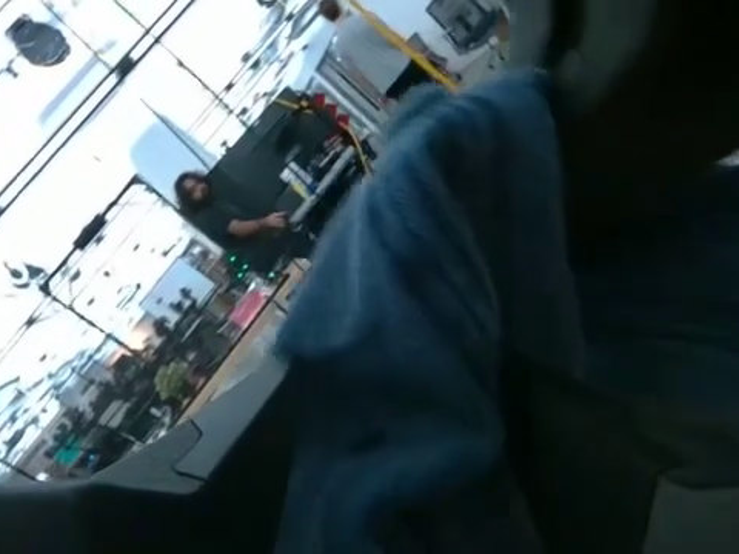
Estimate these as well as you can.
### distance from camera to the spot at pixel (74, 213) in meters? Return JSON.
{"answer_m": 3.19}

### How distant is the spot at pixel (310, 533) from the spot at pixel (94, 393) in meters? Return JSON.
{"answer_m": 3.88}

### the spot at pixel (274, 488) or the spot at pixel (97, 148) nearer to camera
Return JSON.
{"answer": "spot at pixel (274, 488)"}

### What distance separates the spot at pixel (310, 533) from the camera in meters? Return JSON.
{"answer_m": 0.09}

